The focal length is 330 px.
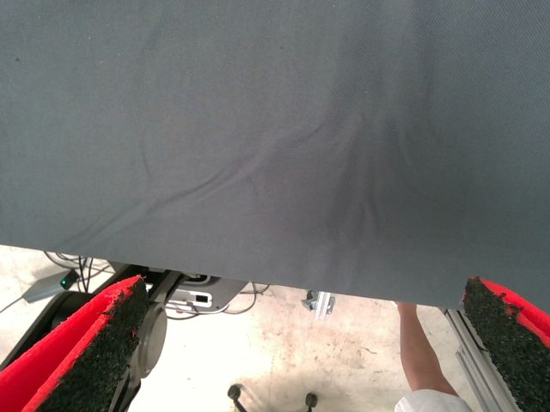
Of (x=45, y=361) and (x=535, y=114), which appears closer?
(x=45, y=361)

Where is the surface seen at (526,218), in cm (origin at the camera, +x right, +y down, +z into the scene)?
(17.6, 0.4, 23.2)

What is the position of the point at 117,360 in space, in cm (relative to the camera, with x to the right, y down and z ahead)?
(-3.9, 3.6, 7.9)

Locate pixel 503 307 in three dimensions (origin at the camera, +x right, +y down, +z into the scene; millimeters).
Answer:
(56, 24, 81)

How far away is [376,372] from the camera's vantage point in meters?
1.734

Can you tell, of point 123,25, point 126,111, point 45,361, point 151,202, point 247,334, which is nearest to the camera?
point 45,361

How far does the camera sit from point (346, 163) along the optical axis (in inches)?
8.74

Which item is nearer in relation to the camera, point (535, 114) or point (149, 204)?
point (535, 114)

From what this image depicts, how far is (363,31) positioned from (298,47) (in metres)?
0.037

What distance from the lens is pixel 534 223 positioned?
0.234 m

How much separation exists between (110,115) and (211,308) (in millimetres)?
963

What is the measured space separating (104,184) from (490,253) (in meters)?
0.292

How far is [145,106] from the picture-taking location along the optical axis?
0.692 ft

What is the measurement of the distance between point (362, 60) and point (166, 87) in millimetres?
119

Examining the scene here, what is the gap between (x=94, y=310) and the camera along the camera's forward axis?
7.8cm

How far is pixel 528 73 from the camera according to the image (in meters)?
0.189

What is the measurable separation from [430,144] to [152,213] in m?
0.201

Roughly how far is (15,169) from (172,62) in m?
0.145

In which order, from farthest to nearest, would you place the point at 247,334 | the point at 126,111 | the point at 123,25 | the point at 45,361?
the point at 247,334, the point at 126,111, the point at 123,25, the point at 45,361

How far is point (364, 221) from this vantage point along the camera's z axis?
24.3 cm

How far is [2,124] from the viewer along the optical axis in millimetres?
222

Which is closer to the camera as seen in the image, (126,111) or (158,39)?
(158,39)

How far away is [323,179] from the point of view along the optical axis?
22.9 centimetres
